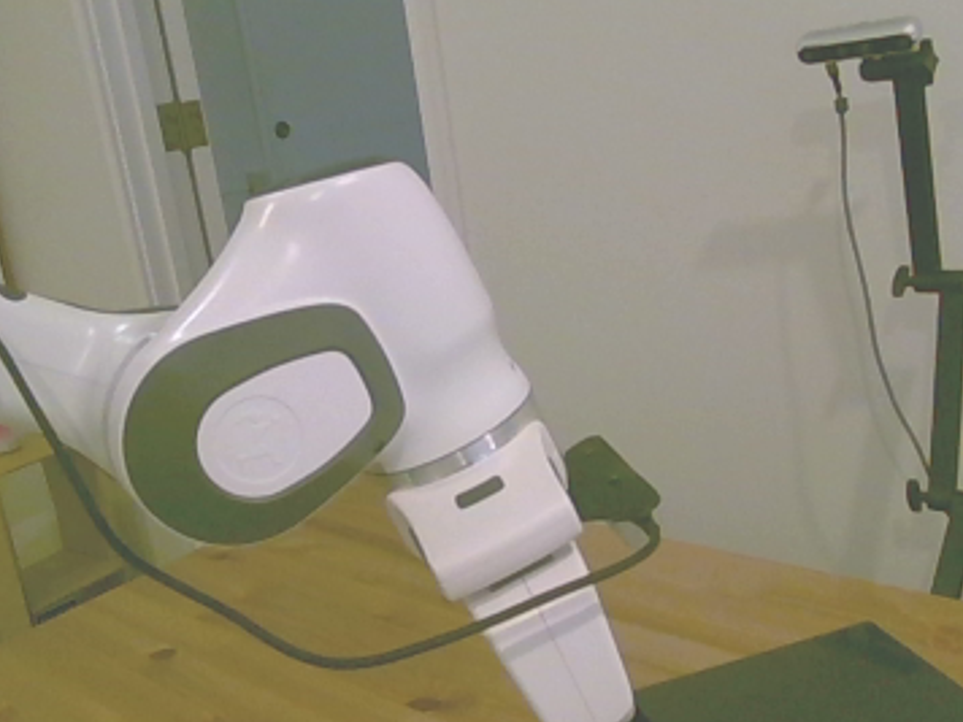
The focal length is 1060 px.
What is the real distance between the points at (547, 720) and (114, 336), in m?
0.263
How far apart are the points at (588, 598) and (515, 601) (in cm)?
2.9
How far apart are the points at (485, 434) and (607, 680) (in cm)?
11.5
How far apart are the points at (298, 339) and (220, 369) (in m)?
0.031
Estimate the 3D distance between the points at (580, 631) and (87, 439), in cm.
24.2
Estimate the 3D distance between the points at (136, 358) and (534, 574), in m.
0.182
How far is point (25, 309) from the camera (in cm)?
47.7
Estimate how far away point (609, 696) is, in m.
0.428
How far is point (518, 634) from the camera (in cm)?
42.2
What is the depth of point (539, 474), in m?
0.446
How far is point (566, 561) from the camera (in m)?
0.432
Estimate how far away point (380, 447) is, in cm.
43.1
